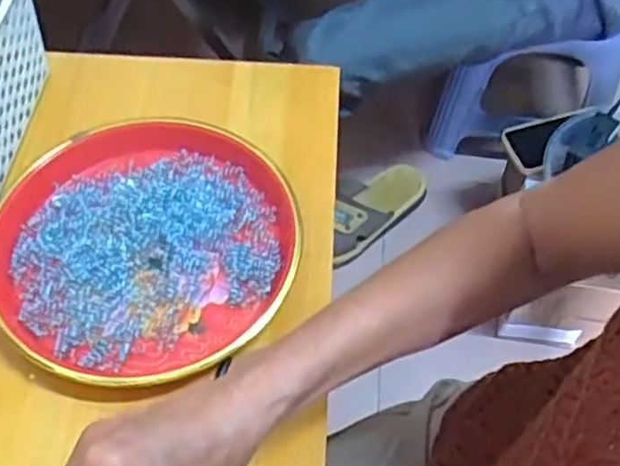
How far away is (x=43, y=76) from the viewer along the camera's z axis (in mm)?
619

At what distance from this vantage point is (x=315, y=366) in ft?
1.202

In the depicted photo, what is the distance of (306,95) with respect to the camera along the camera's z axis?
0.632 m

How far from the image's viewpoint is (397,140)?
48.24 inches

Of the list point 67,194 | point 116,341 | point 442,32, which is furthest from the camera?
point 442,32

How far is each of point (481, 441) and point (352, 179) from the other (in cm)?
75.9

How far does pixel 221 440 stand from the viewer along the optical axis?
338 millimetres

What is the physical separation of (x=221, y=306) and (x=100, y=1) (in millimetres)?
791

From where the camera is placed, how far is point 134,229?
527mm

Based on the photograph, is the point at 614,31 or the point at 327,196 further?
the point at 614,31

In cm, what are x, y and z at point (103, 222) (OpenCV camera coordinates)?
(-15.4, -0.7, 53.0)

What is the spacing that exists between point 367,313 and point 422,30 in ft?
2.059

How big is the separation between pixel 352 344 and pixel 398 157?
90.4cm

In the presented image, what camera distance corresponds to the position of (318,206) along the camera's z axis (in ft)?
1.811

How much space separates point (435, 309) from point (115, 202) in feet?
0.886

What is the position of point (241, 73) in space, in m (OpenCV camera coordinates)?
(-0.063, -0.145, 0.649)

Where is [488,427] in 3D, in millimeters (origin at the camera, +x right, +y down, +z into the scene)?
(116, 126, 450)

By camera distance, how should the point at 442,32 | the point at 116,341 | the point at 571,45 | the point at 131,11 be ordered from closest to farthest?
1. the point at 116,341
2. the point at 442,32
3. the point at 571,45
4. the point at 131,11

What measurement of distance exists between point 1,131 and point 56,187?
0.184ft

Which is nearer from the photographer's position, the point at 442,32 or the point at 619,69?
the point at 442,32

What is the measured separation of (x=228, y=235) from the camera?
0.530 m

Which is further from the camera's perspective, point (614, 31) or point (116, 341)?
point (614, 31)

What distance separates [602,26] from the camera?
38.39 inches
